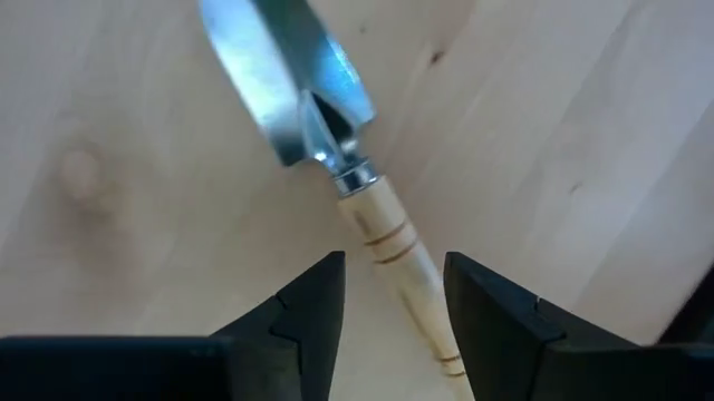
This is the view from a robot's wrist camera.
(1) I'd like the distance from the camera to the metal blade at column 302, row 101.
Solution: 106 mm
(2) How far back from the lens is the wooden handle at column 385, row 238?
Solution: 111 mm
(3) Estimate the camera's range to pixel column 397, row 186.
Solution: 124 mm
